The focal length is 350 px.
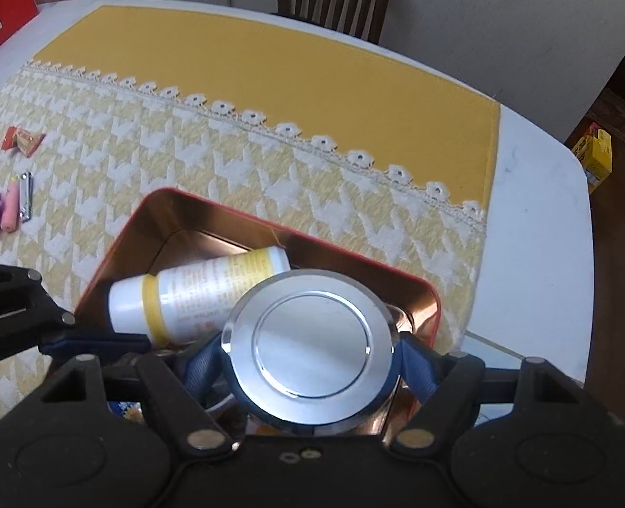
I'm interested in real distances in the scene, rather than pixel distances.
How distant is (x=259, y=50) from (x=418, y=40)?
0.788 m

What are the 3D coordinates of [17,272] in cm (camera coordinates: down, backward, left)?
(0.8, -11.8, 13.1)

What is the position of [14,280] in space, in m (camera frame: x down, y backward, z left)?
(0.012, -0.113, 0.129)

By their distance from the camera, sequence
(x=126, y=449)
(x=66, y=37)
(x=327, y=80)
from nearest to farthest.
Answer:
(x=126, y=449)
(x=327, y=80)
(x=66, y=37)

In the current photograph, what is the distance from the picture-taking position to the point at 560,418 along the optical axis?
0.171ft

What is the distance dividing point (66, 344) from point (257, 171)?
0.197 meters

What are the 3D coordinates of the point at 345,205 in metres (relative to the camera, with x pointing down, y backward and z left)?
(-0.036, -0.266, -0.025)

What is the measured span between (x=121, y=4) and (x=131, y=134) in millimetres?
378

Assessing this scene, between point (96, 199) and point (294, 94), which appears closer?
point (96, 199)

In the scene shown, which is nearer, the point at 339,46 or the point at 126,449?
the point at 126,449

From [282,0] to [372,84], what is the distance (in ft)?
2.971

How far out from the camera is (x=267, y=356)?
4.89 inches

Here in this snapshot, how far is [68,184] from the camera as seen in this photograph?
0.873ft

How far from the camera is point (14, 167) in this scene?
27.5 cm

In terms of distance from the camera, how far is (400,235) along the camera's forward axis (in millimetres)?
258

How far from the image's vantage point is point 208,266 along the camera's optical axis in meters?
0.186

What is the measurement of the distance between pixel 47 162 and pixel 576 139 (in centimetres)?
163.2

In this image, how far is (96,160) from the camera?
278 mm

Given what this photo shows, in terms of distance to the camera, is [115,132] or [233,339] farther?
[115,132]

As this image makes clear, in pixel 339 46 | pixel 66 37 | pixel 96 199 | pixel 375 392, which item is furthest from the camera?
pixel 66 37

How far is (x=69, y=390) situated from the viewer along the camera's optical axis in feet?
0.223

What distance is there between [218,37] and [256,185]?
238 millimetres

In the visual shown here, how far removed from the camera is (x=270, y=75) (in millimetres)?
330
